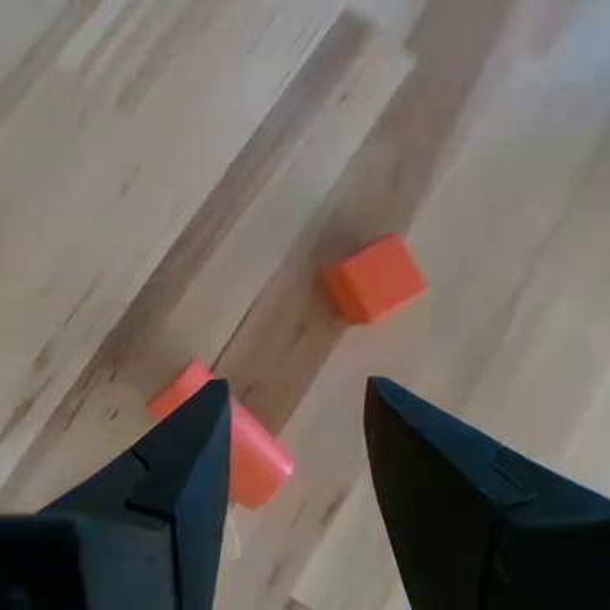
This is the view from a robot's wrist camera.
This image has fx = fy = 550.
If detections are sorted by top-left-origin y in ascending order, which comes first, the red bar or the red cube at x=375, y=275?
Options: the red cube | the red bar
the red cube
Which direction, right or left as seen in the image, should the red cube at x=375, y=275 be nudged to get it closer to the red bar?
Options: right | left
left
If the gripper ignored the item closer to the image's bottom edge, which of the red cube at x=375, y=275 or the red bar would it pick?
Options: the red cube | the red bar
the red cube
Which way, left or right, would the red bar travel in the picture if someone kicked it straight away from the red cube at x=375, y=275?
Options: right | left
left
